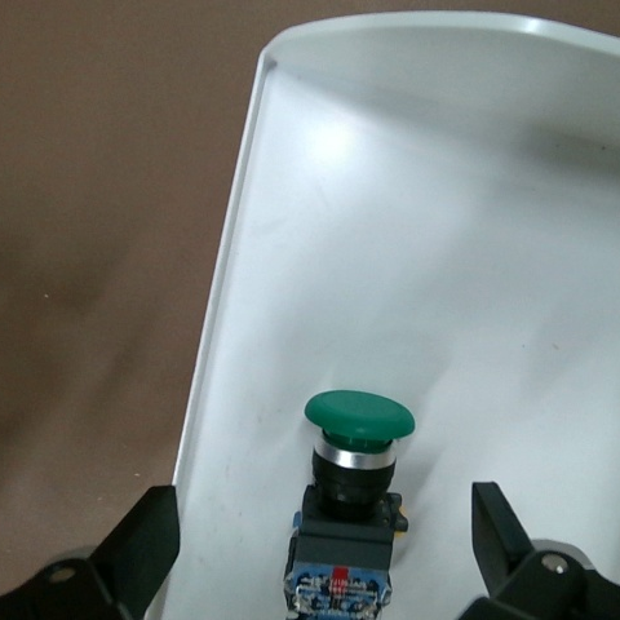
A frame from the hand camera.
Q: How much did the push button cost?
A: The photo doesn't show a price, so I can't tell what it cost.
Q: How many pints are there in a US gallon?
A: There are eight US pints in a US gallon.
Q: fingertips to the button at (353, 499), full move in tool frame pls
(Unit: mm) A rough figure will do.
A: right 9, down 1, back 2
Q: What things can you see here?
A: I can see a push button switch, a white tray, a brown surface and two black gripper fingers.
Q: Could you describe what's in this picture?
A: A push button with a green mushroom-shaped cap and a dark body lies in a white tray on a brown surface, with two black gripper fingers reaching in from the bottom corners.
